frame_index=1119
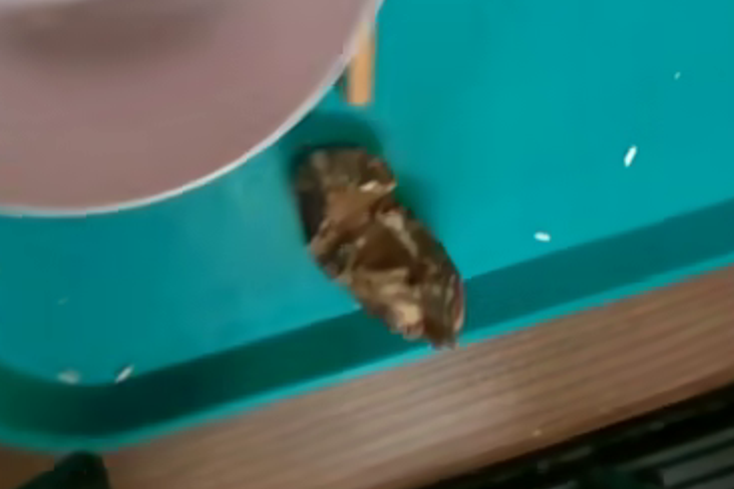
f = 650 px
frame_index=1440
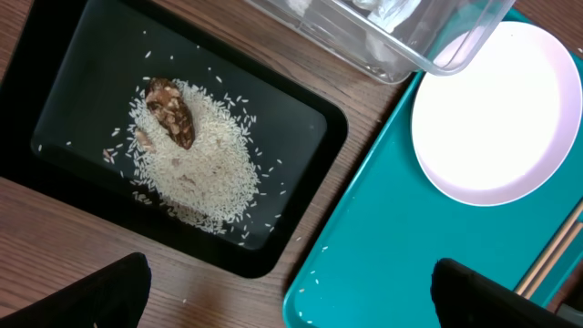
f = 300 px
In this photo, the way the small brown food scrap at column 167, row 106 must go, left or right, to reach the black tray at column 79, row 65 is left.
